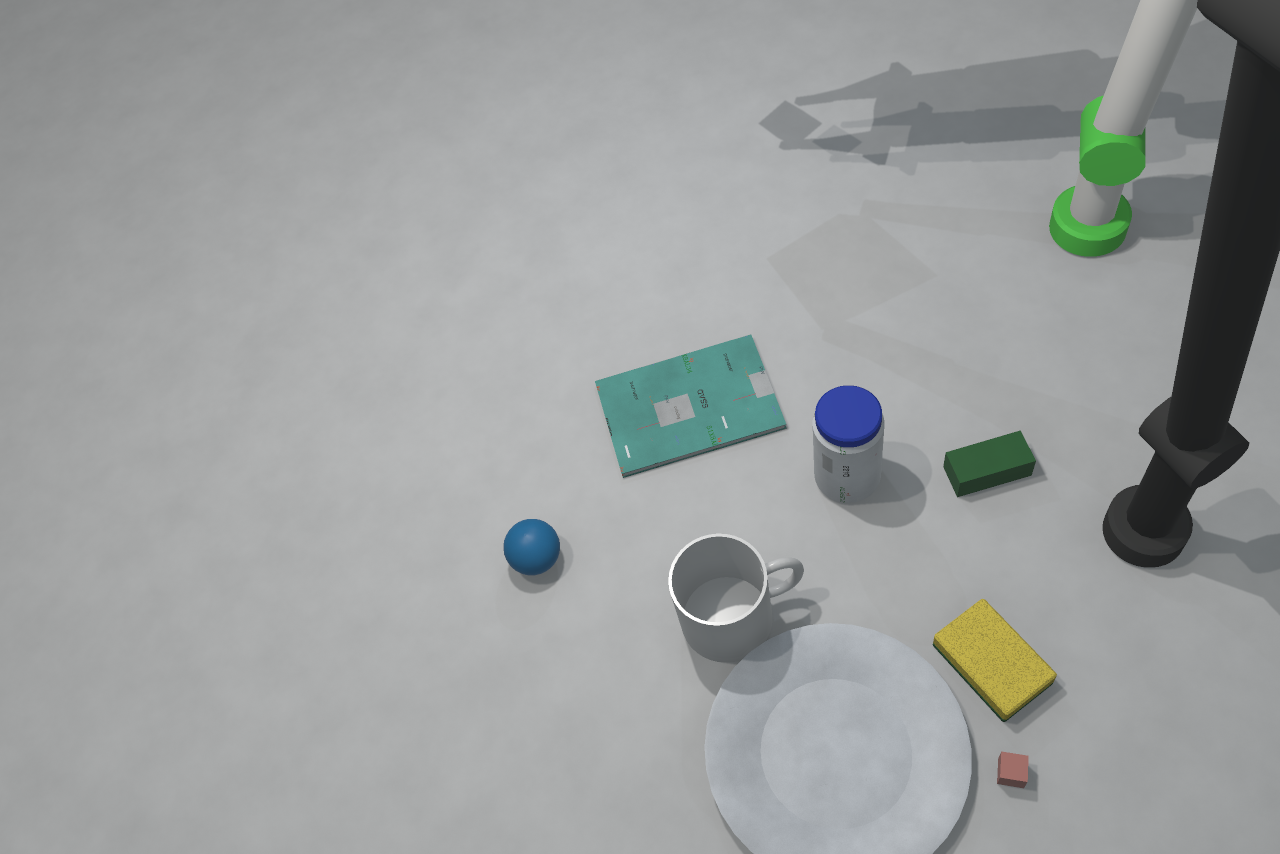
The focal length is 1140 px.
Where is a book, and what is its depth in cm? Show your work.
Location: (689, 405)
Edges: (609, 429), (769, 381)
Apparent size = √((769 - 609)² + (429 - 381)²) = 167 px
Physical size ≈ 17.9 cm
Distance = focal length · physical size / apparent size = 1140 · 17.9 / 167 = 122.2 cm
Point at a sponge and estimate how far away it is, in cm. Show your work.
Location: (994, 660)
Edges: (957, 618), (1031, 699)
Apparent size = √((1031 - 957)² + (699 - 618)²) = 110 px
Physical size ≈ 9.3 cm
Distance = focal length · physical size / apparent size = 1140 · 9.3 / 110 = 96.4 cm
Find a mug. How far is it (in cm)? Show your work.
Location: (726, 594)
Edges: (692, 648), (751, 545)
Apparent size = √((751 - 692)² + (648 - 545)²) = 119 px
Physical size ≈ 11.1 cm
Distance = focal length · physical size / apparent size = 1140 · 11.1 / 119 = 106.3 cm
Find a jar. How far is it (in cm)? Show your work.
Location: (848, 443)
Edges: (813, 444), (882, 444)
Apparent size = 882 - 813 = 69 px
Physical size ≈ 6.3 cm
Distance = focal length · physical size / apparent size = 1140 · 6.3 / 69 = 104.1 cm
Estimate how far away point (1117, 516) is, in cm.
106.3
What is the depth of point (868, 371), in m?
1.225
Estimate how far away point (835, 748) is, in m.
1.023
